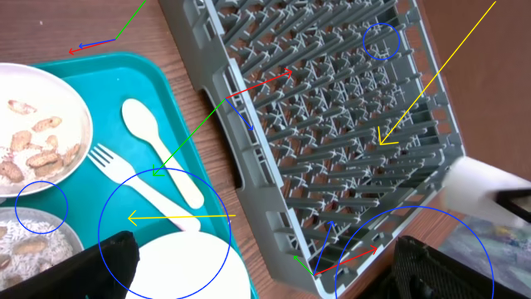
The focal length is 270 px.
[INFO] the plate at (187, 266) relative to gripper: 10.0cm to the left / 21.0cm down / 17.1cm forward
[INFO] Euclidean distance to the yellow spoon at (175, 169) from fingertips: 27.5cm
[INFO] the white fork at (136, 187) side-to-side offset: 15.4cm to the left
